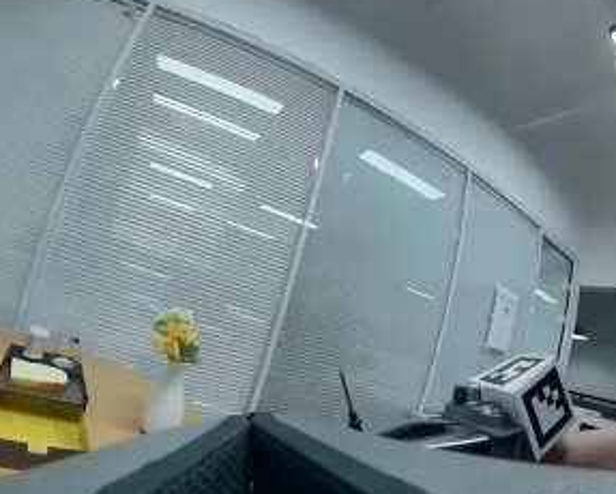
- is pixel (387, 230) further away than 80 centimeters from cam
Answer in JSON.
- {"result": true}
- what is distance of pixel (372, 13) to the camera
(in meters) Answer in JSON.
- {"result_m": 1.968}
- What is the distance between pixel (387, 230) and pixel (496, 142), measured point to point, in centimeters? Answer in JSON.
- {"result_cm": 144.4}
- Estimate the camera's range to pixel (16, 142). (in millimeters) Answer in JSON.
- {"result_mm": 997}
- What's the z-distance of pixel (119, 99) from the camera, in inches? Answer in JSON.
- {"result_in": 47.6}
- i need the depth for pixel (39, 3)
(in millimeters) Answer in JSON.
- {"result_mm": 1026}
